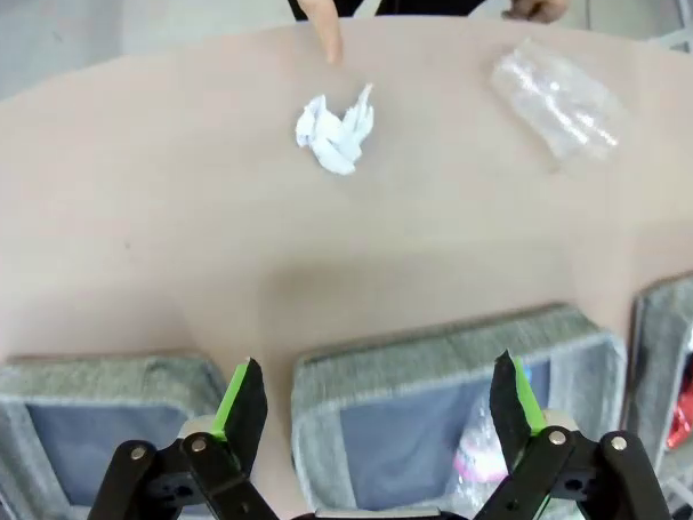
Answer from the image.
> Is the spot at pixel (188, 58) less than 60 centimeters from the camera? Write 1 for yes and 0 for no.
1
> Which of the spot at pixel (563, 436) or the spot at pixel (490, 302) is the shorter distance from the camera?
the spot at pixel (563, 436)
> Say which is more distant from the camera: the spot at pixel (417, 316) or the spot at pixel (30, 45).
the spot at pixel (30, 45)
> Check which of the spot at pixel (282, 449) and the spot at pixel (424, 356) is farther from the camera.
the spot at pixel (282, 449)
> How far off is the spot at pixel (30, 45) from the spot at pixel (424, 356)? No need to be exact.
approximately 159 centimeters
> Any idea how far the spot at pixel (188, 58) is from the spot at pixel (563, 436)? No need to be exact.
approximately 37 centimeters
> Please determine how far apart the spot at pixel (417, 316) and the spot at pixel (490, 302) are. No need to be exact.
approximately 7 centimeters
